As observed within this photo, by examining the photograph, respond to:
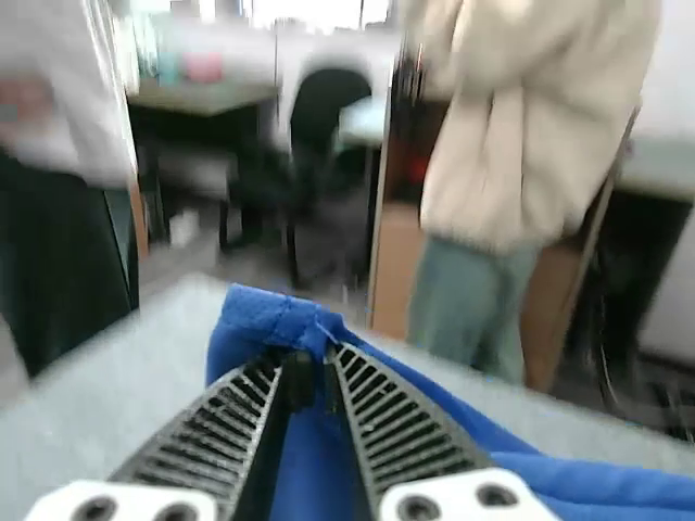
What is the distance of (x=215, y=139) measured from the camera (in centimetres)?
234.3

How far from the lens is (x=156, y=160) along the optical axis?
2491 mm

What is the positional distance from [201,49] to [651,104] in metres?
1.985

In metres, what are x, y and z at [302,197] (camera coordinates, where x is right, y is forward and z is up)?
(-0.146, 2.138, 0.262)

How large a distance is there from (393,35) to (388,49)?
6.0 cm

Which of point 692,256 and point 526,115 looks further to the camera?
point 692,256

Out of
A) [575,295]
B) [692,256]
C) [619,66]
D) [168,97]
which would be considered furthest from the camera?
[168,97]

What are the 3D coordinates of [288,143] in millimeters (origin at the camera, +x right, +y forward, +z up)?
(-241, 2481, 571)

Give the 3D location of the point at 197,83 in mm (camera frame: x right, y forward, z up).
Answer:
(-674, 2404, 846)

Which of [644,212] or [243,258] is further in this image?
[243,258]

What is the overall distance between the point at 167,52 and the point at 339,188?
118.1cm

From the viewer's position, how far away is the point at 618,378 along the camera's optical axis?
1.835m

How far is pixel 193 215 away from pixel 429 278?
6.153ft

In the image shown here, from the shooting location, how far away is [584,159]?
0.859m

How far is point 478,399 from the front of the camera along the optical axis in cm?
60.9

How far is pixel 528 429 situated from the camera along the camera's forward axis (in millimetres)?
571

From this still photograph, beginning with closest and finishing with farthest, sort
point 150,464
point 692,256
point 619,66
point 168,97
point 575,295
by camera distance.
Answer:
point 150,464
point 619,66
point 575,295
point 692,256
point 168,97

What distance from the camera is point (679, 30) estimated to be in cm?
162.0

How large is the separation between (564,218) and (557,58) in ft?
0.958

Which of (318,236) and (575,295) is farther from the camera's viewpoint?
(318,236)

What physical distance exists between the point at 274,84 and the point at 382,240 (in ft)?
4.565

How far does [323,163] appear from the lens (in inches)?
91.06

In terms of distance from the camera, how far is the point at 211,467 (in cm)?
8.4
